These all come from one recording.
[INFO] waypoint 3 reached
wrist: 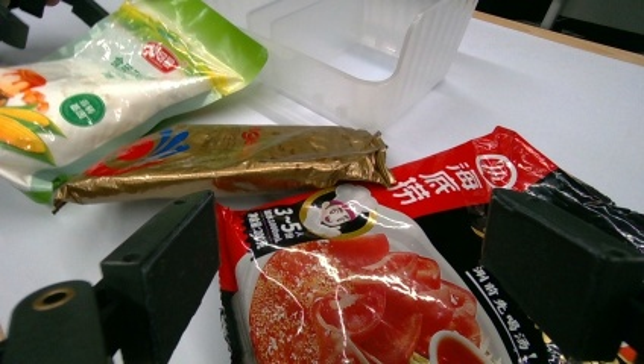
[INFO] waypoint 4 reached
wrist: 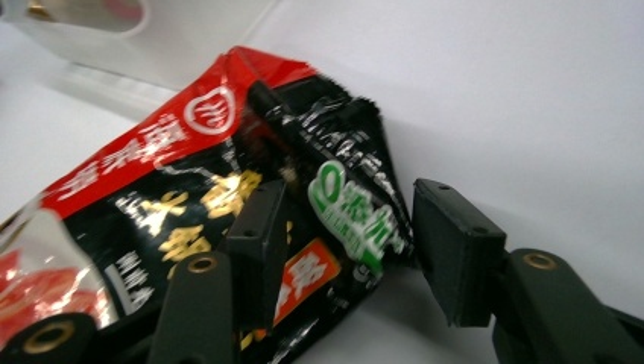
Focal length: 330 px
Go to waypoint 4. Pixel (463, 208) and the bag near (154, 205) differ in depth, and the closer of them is pixel (463, 208).
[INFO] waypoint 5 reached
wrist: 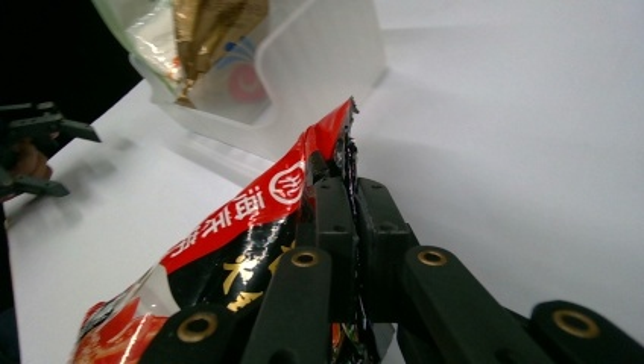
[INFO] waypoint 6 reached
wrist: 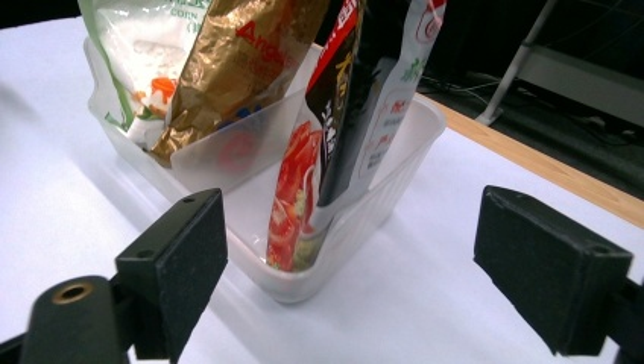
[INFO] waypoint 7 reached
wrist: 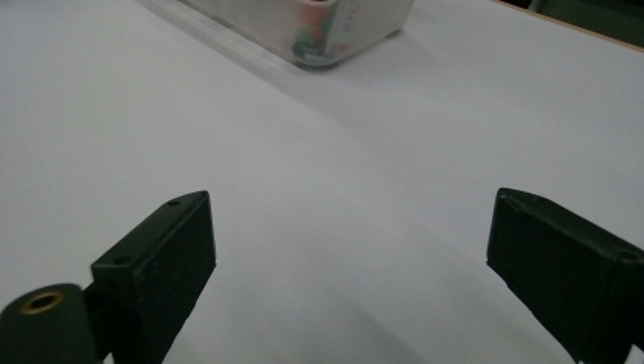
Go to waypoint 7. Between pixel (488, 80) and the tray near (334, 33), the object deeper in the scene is pixel (488, 80).
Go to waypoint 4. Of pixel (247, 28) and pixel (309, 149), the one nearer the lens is pixel (309, 149).
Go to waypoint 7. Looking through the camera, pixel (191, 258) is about 3.1 inches away.
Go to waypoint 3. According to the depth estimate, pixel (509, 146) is 8.2 inches from the camera.
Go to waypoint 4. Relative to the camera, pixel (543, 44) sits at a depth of 5.7 inches.
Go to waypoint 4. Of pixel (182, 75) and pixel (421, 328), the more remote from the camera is pixel (182, 75).
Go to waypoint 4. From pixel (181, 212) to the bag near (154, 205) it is 0.4 inches.
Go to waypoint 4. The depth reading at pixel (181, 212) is 3.8 inches.
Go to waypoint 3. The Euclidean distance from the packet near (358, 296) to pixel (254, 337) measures 1.7 inches.
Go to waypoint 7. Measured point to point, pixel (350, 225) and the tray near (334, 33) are 5.3 inches apart.
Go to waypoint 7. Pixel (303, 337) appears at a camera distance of 5.0 inches.
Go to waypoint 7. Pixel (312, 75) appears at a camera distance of 9.6 inches.
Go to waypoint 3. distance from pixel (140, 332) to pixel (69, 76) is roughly 10.1 inches
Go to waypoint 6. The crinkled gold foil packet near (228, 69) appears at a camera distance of 7.9 inches.
